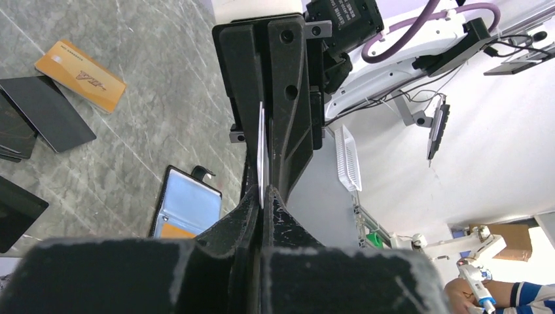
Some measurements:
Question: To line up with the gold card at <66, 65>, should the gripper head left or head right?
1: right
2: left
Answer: 2

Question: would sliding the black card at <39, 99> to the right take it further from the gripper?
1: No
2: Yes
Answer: 1

